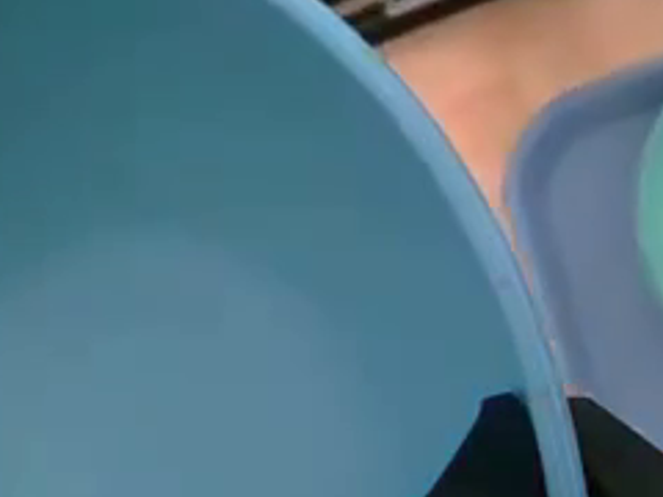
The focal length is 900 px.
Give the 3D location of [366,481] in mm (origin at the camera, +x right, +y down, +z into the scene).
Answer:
(5, 35, 132)

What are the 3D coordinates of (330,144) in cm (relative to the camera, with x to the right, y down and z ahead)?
(0.0, -1.3, 11.6)

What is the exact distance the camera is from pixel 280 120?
11.9cm

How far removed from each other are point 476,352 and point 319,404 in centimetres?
3.4

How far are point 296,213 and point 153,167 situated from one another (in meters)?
0.03

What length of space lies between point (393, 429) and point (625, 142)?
382 millimetres

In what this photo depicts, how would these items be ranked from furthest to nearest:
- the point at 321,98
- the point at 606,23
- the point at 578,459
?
the point at 606,23 → the point at 321,98 → the point at 578,459

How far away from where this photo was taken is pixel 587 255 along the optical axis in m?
0.45

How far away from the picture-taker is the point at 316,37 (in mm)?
100

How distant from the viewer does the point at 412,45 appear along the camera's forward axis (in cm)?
55.3

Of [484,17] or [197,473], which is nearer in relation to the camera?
[197,473]

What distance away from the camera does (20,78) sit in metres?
0.13

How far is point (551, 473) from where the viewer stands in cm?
8.0

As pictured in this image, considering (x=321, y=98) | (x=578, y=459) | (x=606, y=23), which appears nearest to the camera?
(x=578, y=459)

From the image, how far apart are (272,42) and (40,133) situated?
0.163ft

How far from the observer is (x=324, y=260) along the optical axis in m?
0.13

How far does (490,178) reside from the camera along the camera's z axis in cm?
48.8

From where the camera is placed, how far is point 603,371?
420mm

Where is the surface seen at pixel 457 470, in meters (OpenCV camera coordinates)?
(0.012, 0.021, 0.083)

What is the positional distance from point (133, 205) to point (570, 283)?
1.106 ft

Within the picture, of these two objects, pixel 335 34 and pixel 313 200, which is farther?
pixel 313 200

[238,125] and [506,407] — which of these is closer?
[506,407]

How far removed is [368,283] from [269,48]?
0.04 metres
